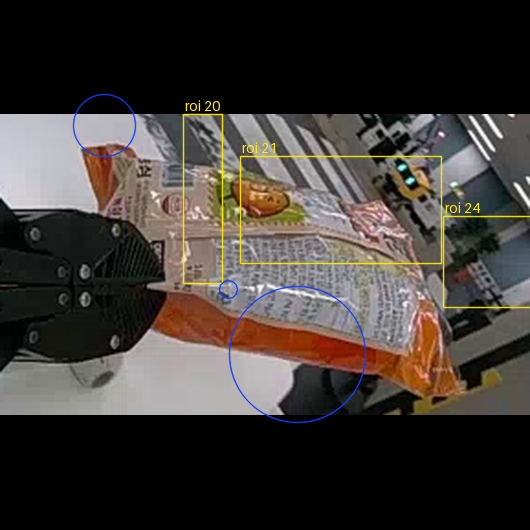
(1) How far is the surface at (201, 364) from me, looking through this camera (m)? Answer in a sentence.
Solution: The surface at (201, 364) appears at a camera distance of 0.44 metres.
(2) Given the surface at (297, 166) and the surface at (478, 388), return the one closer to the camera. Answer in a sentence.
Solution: Between the surface at (297, 166) and the surface at (478, 388), the one more in the foreground is the surface at (478, 388).
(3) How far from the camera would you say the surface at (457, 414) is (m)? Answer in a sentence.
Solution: The camera is separated from the surface at (457, 414) by 1.92 metres.
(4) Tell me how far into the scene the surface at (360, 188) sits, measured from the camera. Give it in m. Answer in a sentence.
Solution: Relative to the camera, the surface at (360, 188) sits at a depth of 6.07 metres.
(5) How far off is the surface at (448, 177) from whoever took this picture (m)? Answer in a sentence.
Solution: The z-distance from the camera to the surface at (448, 177) is 12.41 metres.
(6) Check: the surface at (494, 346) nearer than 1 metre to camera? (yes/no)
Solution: no
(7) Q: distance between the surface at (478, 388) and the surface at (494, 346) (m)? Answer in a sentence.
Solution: The segment joining the surface at (478, 388) and the surface at (494, 346) has a length of 0.34 metres.
